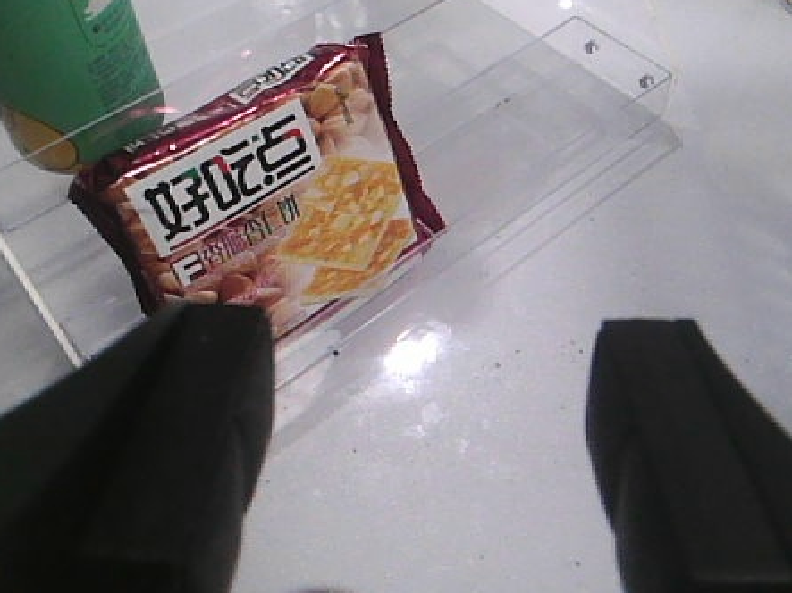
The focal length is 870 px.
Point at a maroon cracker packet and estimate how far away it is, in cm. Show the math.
Position in the image: (281, 199)
Edge pixels: (130, 275), (404, 139)
Apparent size = √((404 - 130)² + (275 - 139)²) = 306 px
True size ≈ 13.6 cm
Distance = focal length · true size / apparent size = 870 · 13.6 / 306 = 38.7 cm
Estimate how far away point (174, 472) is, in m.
0.082
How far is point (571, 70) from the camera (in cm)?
56.5
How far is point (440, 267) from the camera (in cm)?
46.1
